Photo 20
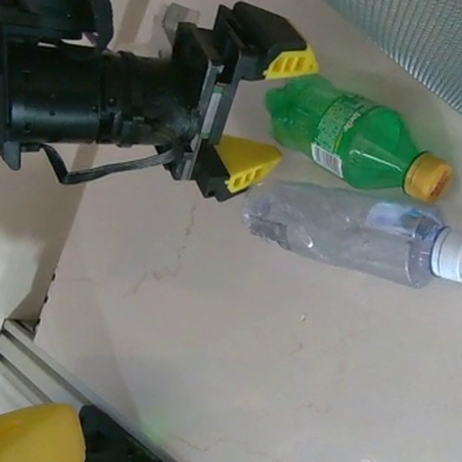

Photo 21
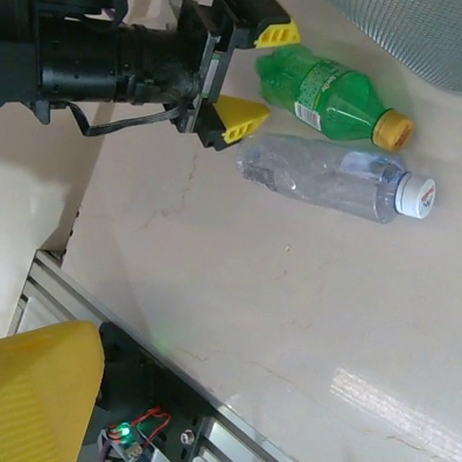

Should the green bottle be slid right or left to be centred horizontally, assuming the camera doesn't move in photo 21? left
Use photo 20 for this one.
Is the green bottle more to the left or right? right
